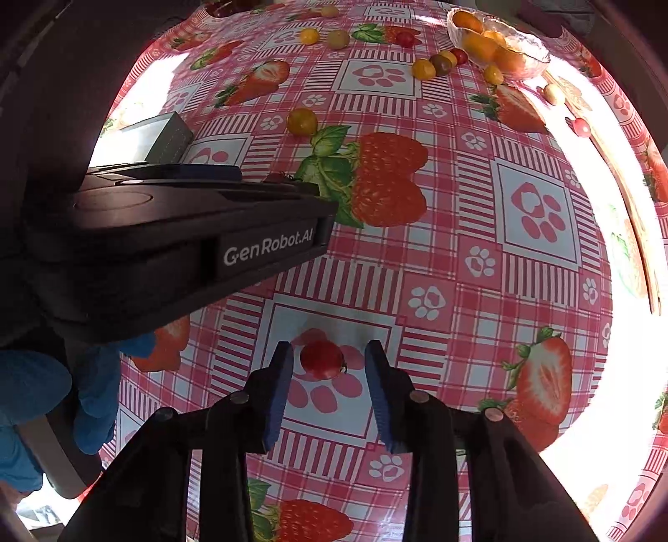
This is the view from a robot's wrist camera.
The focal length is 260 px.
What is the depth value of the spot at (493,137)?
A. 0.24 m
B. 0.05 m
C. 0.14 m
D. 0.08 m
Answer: C
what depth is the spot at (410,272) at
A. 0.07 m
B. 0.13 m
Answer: B
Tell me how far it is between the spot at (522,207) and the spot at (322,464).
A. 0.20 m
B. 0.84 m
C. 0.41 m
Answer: A
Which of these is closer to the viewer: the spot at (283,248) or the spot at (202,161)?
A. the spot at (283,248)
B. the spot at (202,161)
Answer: A
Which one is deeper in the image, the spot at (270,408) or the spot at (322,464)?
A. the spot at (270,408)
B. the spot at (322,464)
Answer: B
